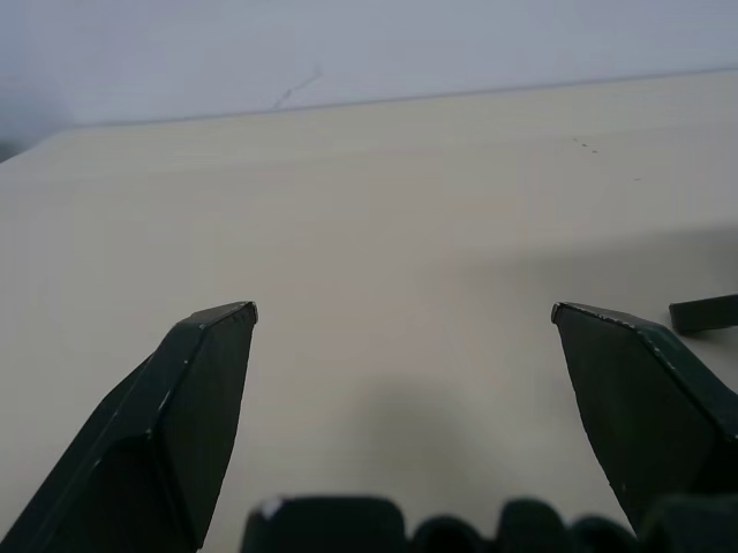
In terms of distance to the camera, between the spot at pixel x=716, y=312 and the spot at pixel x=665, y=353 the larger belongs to the spot at pixel x=716, y=312.
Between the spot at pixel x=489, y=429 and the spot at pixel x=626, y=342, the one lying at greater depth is the spot at pixel x=489, y=429.
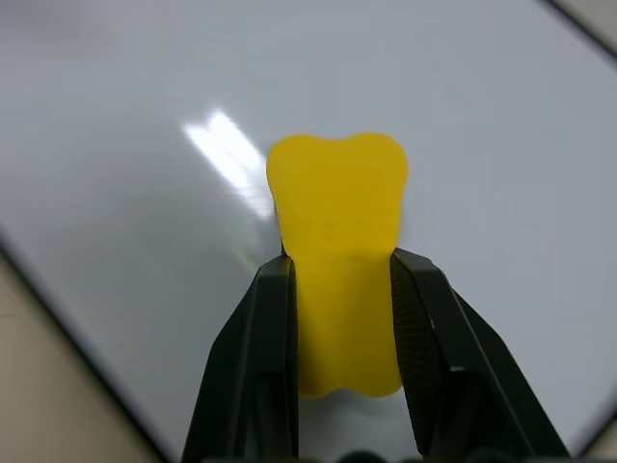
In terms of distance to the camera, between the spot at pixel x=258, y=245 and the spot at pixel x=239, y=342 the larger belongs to the spot at pixel x=258, y=245.
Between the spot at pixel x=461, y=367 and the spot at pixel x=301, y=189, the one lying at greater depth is the spot at pixel x=301, y=189.
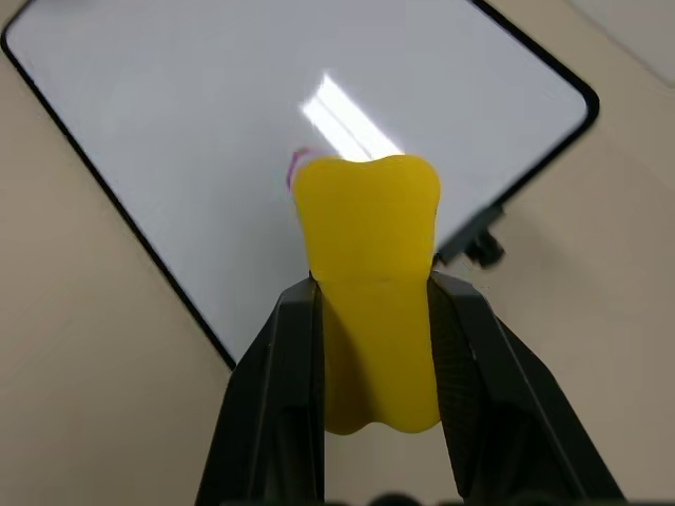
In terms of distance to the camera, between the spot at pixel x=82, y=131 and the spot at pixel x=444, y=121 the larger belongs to the spot at pixel x=82, y=131.
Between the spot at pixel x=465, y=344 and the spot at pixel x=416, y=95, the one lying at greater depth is the spot at pixel x=416, y=95.
